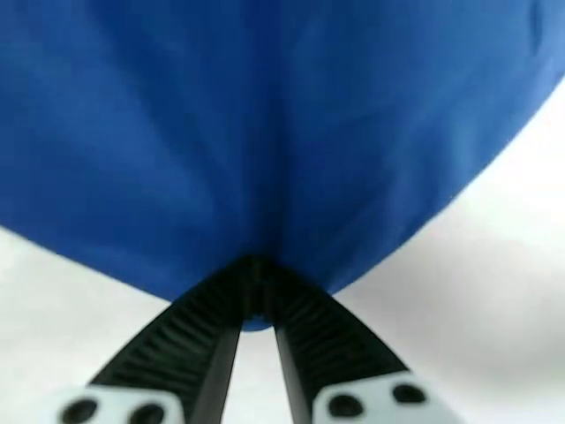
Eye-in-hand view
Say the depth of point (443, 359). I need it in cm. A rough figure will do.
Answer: 15 centimeters
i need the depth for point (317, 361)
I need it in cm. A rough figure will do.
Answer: 9 centimeters
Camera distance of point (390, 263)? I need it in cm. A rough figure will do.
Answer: 13 centimeters
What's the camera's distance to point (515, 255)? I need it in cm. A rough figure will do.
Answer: 13 centimeters
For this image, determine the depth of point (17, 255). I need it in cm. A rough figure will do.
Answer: 13 centimeters
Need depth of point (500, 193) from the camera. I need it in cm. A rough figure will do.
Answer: 12 centimeters
